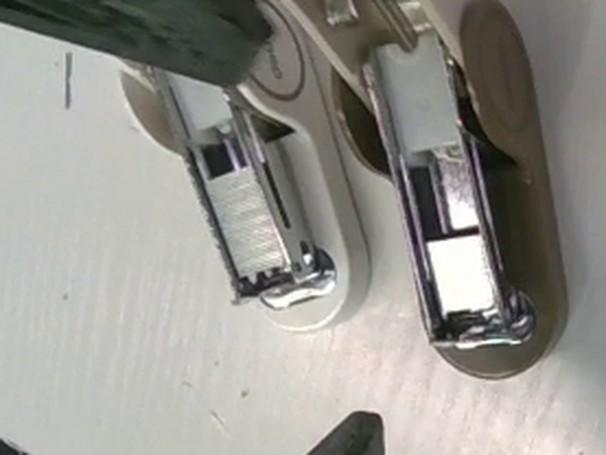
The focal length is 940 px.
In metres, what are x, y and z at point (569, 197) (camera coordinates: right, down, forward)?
(0.048, -0.006, 0.167)

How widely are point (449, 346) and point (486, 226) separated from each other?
2.5cm

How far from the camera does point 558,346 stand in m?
0.171

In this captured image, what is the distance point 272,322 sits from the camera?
0.680 feet

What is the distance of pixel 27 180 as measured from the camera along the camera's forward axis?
243 millimetres

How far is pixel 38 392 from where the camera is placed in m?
0.250

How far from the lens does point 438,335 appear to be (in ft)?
0.548

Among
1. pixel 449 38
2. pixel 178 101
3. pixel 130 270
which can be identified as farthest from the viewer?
pixel 130 270

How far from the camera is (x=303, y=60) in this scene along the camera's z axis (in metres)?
0.193

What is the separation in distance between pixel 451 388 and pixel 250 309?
0.163ft

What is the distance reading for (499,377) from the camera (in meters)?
0.170

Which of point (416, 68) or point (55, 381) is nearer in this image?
point (416, 68)

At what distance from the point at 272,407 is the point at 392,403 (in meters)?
0.030

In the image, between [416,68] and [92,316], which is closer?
[416,68]

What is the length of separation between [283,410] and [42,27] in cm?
11.4

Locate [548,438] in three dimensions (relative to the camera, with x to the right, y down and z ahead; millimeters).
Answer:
(47, 40, 173)

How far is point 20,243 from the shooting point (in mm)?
247

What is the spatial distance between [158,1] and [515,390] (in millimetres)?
104

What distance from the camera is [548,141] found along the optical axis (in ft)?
0.552

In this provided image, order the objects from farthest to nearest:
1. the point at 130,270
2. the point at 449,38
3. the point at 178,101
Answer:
the point at 130,270
the point at 178,101
the point at 449,38

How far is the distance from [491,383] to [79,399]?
11.0 cm

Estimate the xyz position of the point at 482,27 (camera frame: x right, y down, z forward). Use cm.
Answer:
(3.0, -3.3, 15.6)

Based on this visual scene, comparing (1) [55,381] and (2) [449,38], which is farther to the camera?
(1) [55,381]
